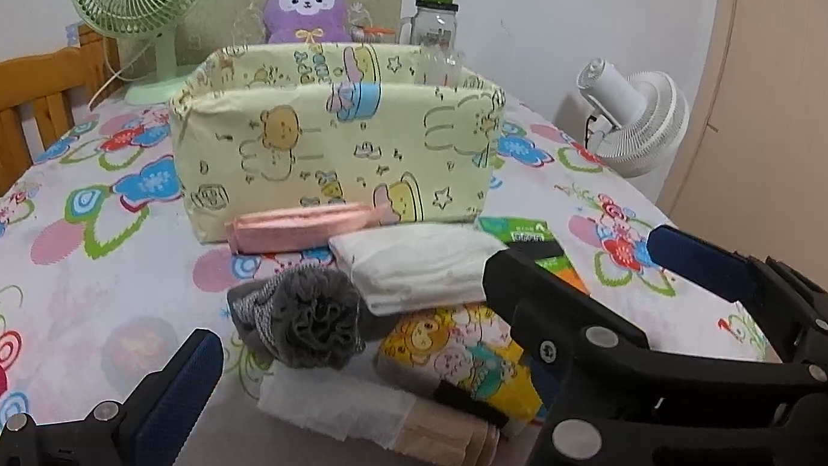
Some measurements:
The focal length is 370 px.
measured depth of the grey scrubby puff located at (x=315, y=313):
5.2 inches
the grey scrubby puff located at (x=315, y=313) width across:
1.3 inches
